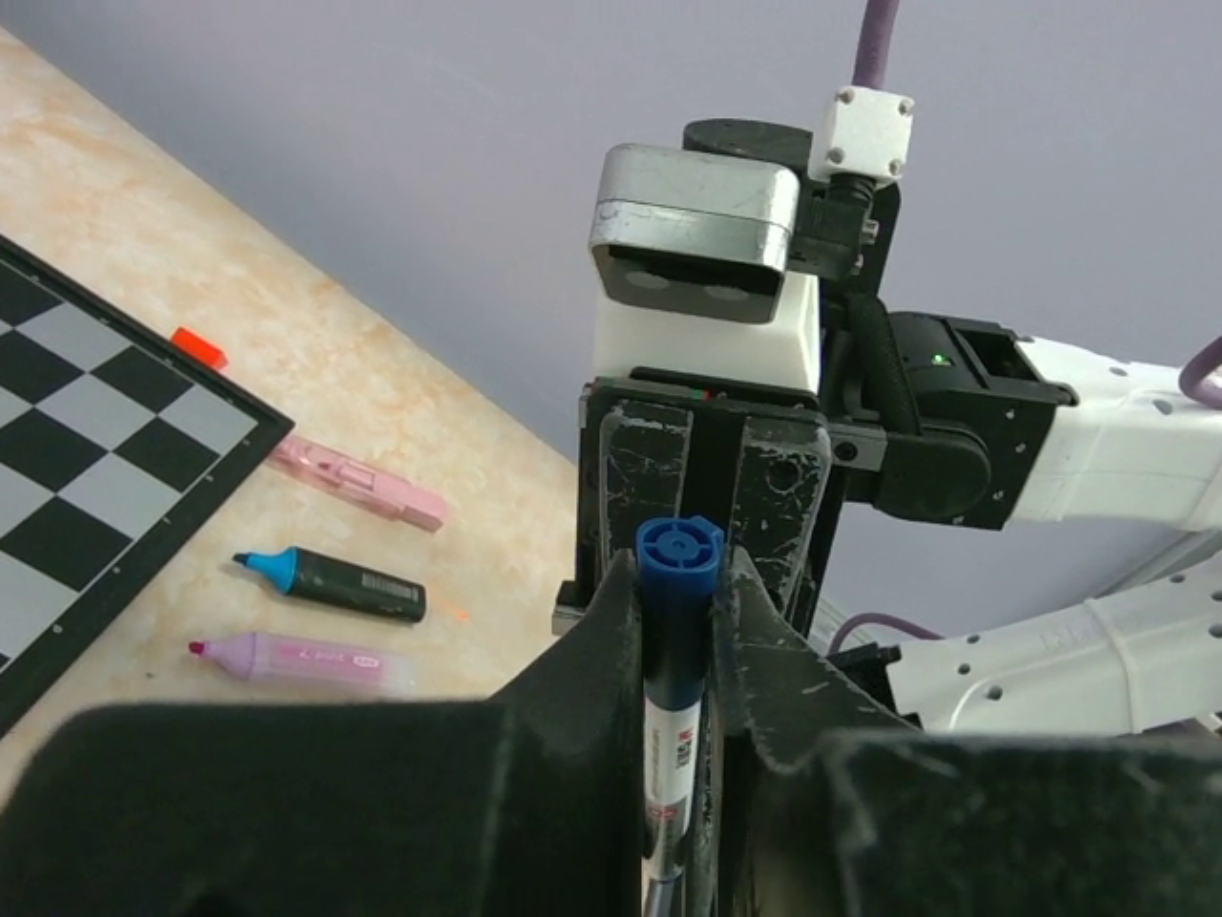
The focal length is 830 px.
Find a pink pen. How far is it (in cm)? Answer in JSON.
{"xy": [258, 654], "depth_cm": 36.6}
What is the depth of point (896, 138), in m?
0.182
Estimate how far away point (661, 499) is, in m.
0.205
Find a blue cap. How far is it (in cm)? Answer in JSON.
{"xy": [680, 543], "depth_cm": 12.4}
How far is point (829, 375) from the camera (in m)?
0.291
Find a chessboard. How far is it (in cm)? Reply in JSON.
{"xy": [62, 444], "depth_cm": 36.2}
